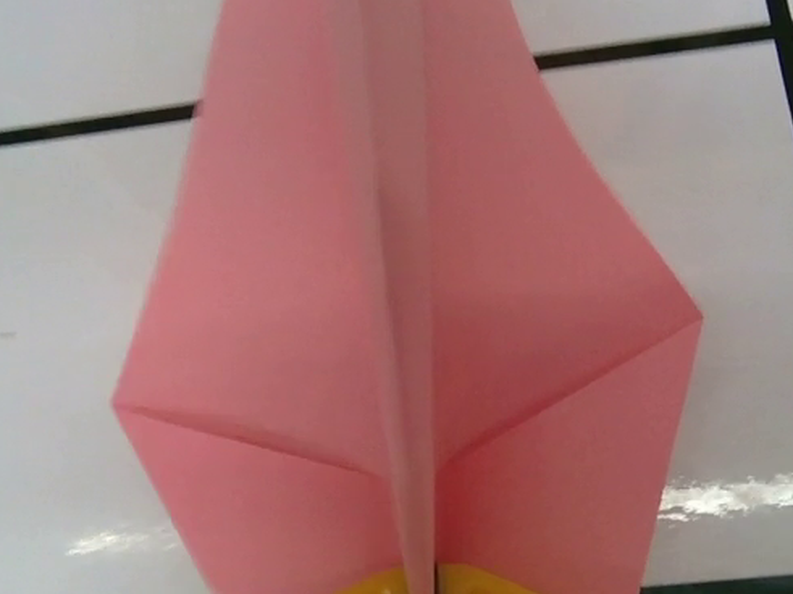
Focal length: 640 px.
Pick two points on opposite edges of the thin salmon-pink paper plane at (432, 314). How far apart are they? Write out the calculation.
Actual size ≈ 9.9 cm
Opposite edges: (164, 251), (689, 374)
Size in pixels = √((689 - 164)² + (374 - 251)²) = 539 px
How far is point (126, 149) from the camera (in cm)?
12.9
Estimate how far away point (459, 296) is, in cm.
10.7
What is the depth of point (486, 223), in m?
0.111
